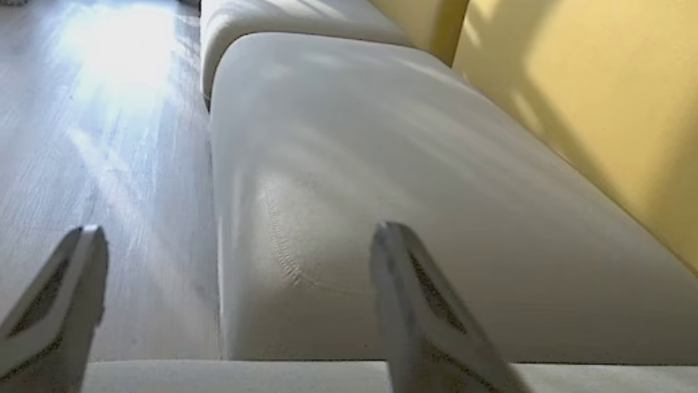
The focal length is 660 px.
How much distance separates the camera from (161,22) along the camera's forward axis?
2.828 meters

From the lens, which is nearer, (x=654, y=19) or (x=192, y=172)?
(x=654, y=19)

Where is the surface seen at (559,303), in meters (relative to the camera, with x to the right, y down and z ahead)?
(0.216, 0.110, 0.763)

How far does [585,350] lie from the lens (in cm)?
75.7

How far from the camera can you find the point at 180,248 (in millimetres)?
1304

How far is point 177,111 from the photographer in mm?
1941

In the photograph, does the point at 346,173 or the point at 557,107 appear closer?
the point at 346,173

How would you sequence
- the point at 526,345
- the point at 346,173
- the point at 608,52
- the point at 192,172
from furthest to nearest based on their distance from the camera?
1. the point at 192,172
2. the point at 608,52
3. the point at 346,173
4. the point at 526,345

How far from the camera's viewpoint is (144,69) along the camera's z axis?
224.3 centimetres

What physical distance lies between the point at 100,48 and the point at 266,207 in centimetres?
182.4

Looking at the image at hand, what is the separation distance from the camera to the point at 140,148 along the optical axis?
1676mm

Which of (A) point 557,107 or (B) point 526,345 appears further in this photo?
(A) point 557,107

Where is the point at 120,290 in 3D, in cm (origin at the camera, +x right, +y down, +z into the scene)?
(-40.6, 16.9, 115.7)

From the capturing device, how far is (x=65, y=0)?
295.1 centimetres

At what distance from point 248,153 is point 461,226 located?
0.342 m

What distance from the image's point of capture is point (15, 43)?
7.472ft

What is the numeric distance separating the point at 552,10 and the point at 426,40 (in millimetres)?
534

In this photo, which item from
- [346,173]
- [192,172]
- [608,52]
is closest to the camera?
[346,173]

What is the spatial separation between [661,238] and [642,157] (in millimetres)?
116

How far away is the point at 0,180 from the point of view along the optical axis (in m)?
1.397

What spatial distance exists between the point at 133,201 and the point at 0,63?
1046 millimetres

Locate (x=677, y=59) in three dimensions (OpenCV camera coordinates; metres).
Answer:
(0.425, -0.183, 0.946)

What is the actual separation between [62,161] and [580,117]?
112.9 cm
